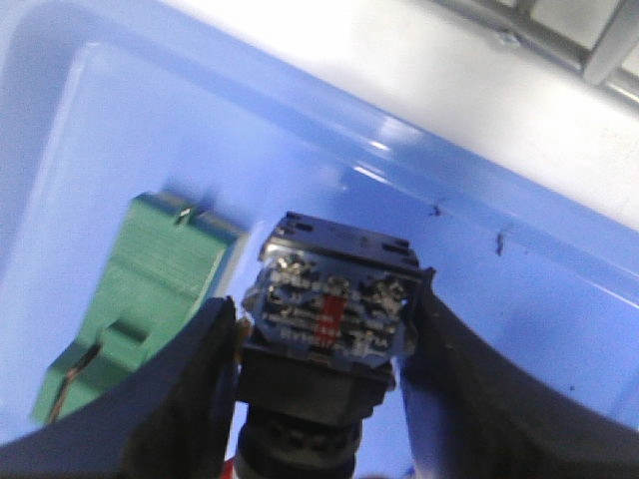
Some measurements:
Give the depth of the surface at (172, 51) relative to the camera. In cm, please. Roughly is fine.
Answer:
19 cm
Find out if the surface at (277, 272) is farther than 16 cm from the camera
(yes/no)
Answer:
No
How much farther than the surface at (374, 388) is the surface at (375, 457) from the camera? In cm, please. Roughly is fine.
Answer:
12 cm
